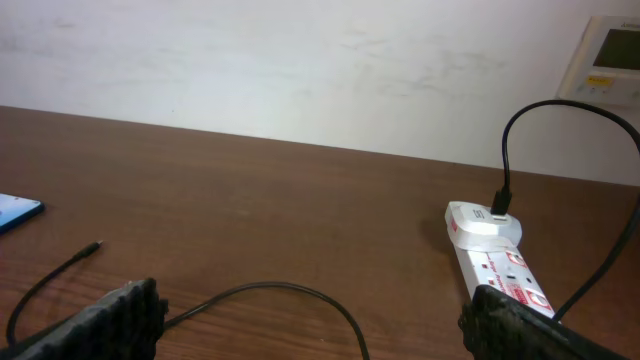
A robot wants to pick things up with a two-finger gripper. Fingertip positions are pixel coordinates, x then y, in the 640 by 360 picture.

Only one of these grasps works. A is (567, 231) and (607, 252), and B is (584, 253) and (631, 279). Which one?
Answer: B

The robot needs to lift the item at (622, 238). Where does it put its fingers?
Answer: [[585, 266], [615, 282]]

